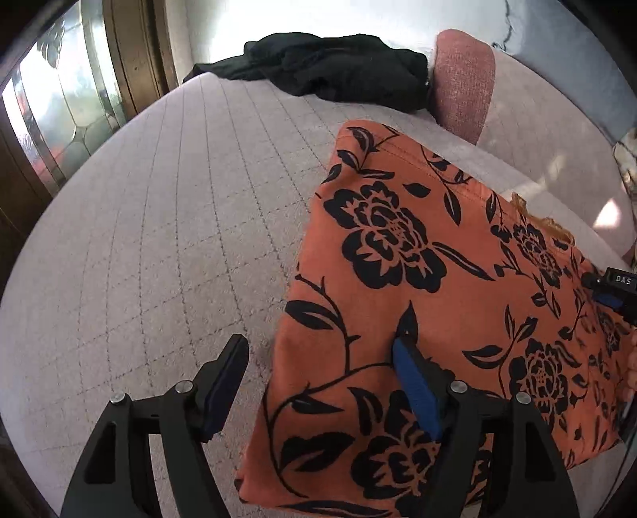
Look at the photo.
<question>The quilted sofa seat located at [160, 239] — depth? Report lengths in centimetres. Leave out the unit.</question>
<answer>16.4</answer>
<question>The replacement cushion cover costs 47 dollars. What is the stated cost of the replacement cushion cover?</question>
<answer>47 dollars</answer>
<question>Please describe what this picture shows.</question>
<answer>An orange fabric item with a black floral pattern lies on a light, quilted seat, with a black cloth behind it and dark gripper parts in the foreground.</answer>
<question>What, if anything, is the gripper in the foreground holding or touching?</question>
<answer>It appears to be touching the orange floral fabric.</answer>
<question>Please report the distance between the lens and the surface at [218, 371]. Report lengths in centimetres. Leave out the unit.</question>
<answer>8.2</answer>
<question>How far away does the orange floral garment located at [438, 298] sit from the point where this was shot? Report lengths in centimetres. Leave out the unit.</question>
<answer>12.4</answer>
